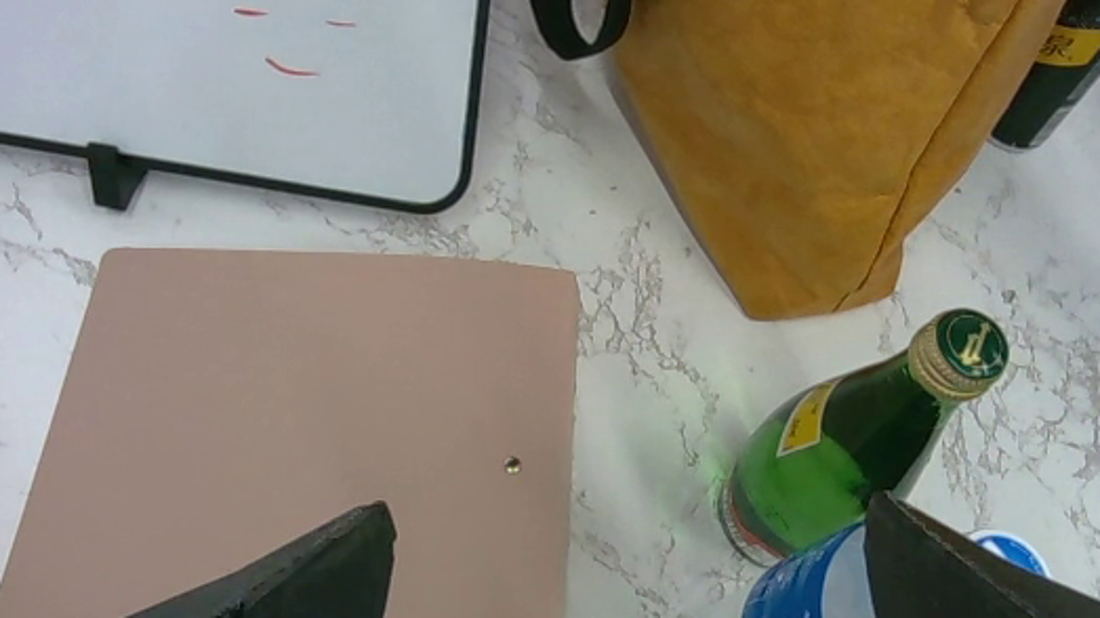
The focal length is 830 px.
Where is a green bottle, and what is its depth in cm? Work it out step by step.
Location: (854, 438)
Opposite edges: (835, 381), (897, 491)
Size in the image = √((897 − 835)² + (491 − 381)²) = 126 px
Physical size ≈ 4.7 cm
Distance = focal length × physical size ÷ size in the image = 830 × 4.7 ÷ 126 = 31.0 cm
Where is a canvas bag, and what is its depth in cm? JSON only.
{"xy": [821, 64], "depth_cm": 34.4}
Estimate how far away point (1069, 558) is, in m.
0.449
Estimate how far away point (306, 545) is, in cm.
12.4
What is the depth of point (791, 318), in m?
0.474
